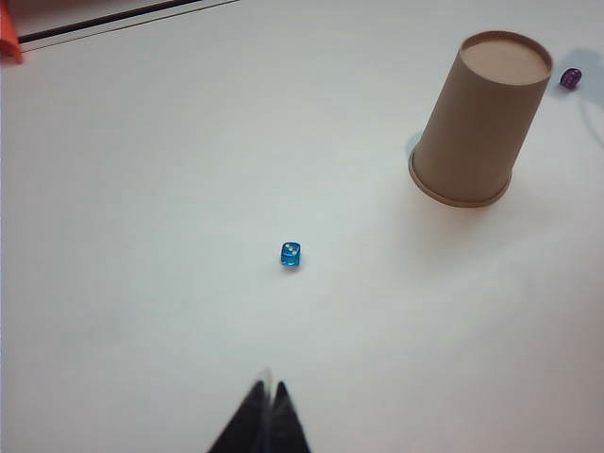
Prompt: What would you say the width of the tan paper cup at [464, 156] is (m)?
Response: ~0.057 m

Prompt: i need the depth for the tiny glossy blue die at [290, 250]
Measure in m.
Response: ~0.264 m

Prompt: What's the z-distance of the tan paper cup at [464, 156] from the camera (m)?
Response: ~0.273 m

